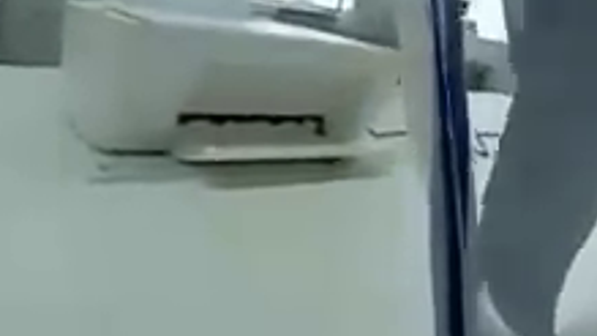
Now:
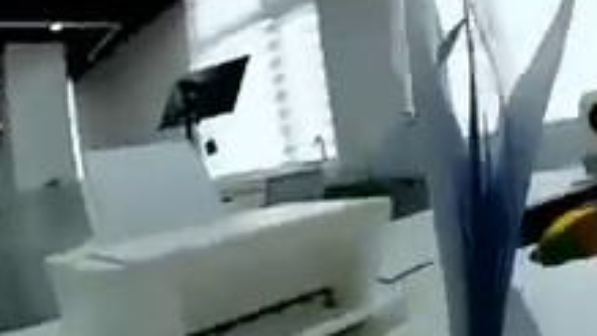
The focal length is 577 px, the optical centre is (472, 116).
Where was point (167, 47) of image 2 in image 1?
out of view
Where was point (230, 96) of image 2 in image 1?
out of view
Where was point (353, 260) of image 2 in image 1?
[354, 101]
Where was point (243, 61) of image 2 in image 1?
out of view
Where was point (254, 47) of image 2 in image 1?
out of view
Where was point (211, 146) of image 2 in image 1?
out of view
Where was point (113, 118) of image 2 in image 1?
out of view
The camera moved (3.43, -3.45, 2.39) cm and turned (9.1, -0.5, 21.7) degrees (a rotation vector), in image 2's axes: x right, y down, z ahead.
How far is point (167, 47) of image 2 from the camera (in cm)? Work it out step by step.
Same point in image 1: out of view, so can't triangulate
Depth by eye ≈ 472.8 cm
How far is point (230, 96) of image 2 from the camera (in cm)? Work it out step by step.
Same point in image 1: out of view, so can't triangulate
Depth by eye ≈ 276.5 cm
